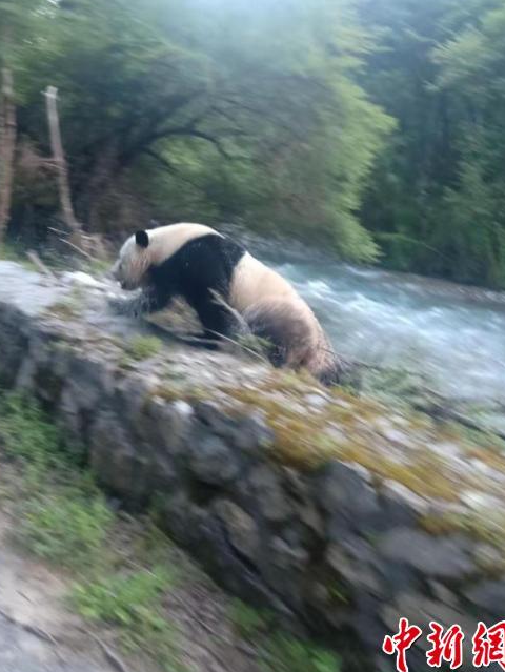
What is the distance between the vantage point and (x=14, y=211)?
14150mm

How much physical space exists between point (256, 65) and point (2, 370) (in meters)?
10.5

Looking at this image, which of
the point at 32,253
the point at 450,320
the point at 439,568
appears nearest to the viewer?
the point at 439,568

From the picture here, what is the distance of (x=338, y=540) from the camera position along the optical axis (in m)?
3.25

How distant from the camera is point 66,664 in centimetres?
320

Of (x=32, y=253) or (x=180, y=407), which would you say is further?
(x=32, y=253)

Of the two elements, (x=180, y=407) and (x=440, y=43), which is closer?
(x=180, y=407)

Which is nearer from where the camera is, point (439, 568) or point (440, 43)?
point (439, 568)

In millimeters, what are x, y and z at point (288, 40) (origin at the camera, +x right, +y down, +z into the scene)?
(662, -5393, 14548)

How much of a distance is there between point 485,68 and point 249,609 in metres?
23.3

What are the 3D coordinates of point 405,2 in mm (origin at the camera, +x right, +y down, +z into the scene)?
(5734, -12496, 29770)

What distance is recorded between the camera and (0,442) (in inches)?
198

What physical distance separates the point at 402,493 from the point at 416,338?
30.3 ft

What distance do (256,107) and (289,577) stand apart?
42.8ft

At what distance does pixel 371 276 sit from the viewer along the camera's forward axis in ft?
68.4

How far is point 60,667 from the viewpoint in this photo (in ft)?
10.4

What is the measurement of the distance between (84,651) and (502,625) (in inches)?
65.0

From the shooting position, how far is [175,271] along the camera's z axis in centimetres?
618

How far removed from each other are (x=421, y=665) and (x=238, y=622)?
923 millimetres

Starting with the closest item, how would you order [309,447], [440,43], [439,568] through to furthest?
[439,568], [309,447], [440,43]

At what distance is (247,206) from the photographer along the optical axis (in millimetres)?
16093

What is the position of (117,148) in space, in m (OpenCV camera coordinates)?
(-2.72, -3.77, 16.18)

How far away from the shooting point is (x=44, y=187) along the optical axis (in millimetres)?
14076
